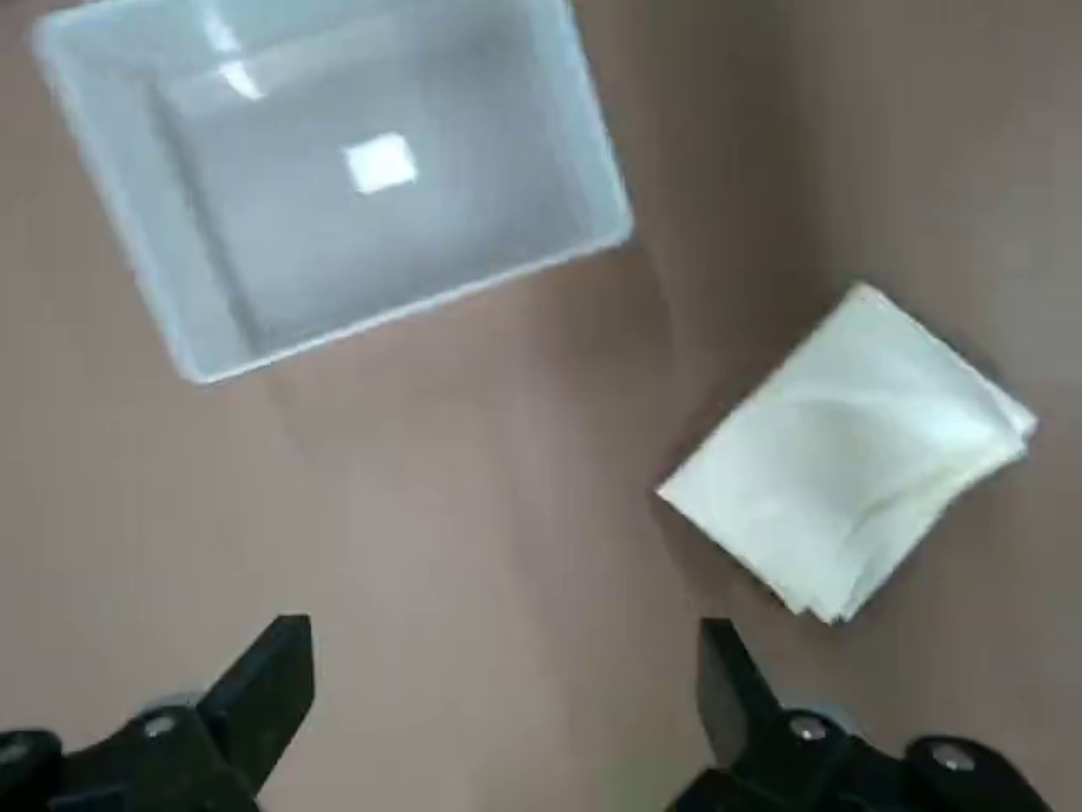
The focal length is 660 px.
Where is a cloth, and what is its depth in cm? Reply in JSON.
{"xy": [829, 474], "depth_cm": 56.4}
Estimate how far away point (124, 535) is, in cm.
54.6
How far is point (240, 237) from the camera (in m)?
0.513
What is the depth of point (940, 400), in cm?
55.4
